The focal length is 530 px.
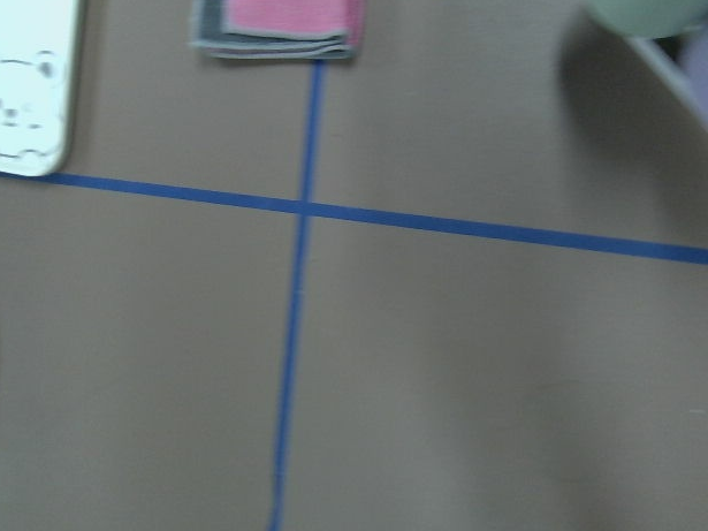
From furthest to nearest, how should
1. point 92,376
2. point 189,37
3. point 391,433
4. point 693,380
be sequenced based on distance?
point 92,376, point 189,37, point 391,433, point 693,380

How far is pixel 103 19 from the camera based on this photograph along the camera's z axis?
45.3 cm

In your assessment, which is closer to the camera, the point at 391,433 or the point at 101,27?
the point at 391,433

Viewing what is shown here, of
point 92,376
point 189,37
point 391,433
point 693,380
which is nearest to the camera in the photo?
point 693,380

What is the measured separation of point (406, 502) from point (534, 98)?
30.6 cm

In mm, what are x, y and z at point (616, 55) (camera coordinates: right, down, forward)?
(172, -138, 346)

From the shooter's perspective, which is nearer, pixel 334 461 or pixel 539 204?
pixel 539 204

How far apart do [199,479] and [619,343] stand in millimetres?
344

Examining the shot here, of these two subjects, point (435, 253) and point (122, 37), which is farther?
point (122, 37)

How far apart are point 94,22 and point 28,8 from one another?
0.069m

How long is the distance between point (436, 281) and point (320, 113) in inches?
6.07

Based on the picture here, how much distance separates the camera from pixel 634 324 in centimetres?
35.2

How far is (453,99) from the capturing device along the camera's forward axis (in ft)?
1.230

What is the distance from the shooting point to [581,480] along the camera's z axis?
14.33 inches

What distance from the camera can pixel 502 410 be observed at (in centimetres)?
37.7

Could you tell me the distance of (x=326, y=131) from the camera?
402 millimetres

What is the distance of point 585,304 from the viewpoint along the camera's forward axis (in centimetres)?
35.9

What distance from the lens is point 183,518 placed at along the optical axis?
0.452 metres

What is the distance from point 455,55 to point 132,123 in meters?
0.270

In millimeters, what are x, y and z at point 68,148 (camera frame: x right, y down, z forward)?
(-249, -102, 464)

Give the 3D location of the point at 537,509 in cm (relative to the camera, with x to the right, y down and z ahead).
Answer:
(12.9, 17.2, 37.3)

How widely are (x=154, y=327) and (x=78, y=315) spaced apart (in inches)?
3.09

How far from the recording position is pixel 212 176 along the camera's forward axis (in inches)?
16.92
